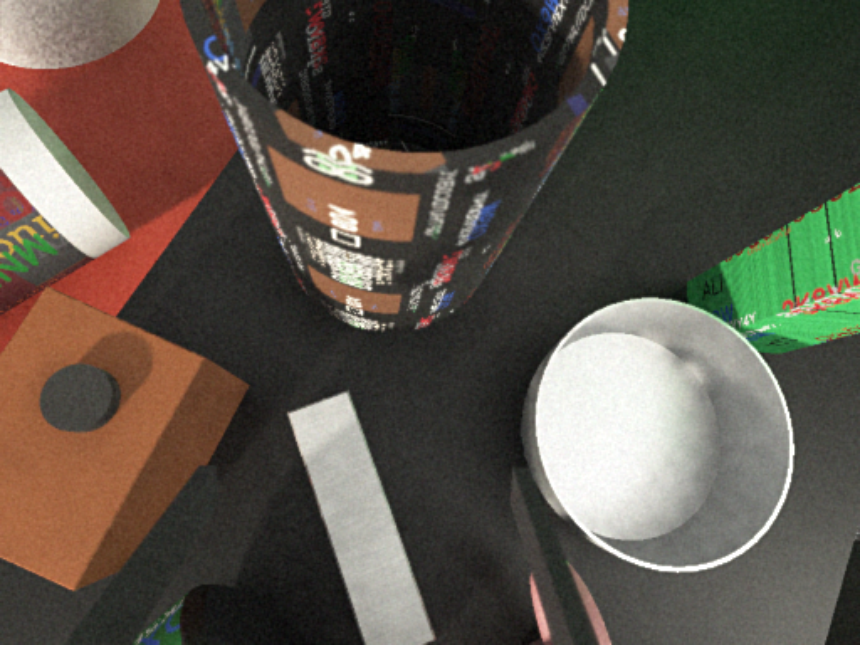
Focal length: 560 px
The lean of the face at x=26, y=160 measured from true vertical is 68 deg.
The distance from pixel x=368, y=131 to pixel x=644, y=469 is 19.3 centimetres.
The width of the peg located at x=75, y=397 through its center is 1.9 centimetres.
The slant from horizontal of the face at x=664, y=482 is 0 deg.
